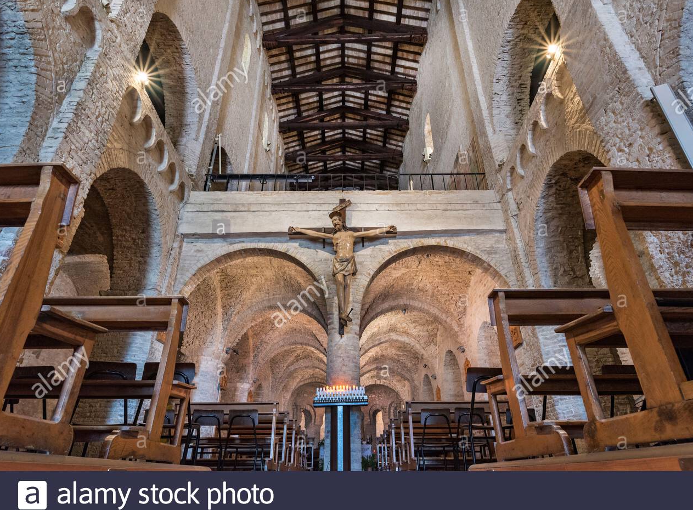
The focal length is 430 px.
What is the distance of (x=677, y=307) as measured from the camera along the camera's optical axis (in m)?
2.40

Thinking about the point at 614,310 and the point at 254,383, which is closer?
the point at 614,310

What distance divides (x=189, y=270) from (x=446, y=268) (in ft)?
20.7

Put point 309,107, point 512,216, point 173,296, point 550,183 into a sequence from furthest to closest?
point 309,107 > point 512,216 > point 550,183 > point 173,296

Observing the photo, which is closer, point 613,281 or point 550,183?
point 613,281

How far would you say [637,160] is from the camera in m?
4.57

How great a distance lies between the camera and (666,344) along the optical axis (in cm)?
181

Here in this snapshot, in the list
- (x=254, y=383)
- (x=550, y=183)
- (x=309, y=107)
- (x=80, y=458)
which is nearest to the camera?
(x=80, y=458)

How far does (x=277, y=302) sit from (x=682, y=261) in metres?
9.51

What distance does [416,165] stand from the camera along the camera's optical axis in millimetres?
18033

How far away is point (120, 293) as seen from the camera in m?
8.09

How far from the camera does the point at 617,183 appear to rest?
2.28m

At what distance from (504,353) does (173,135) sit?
907 cm

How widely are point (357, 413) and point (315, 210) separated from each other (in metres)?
4.51

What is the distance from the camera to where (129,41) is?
657 cm

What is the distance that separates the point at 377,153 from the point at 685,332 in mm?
21104

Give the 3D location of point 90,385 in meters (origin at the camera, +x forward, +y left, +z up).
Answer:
(3.77, 2.26, -1.15)

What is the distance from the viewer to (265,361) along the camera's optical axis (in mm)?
14765

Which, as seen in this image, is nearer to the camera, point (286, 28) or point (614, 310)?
point (614, 310)

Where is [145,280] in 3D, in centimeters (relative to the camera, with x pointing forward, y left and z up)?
(822, 387, -49)

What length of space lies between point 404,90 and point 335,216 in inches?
477

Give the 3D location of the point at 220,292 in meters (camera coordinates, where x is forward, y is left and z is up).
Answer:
(11.21, 3.30, -0.97)

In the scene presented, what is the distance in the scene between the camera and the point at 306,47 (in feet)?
58.6
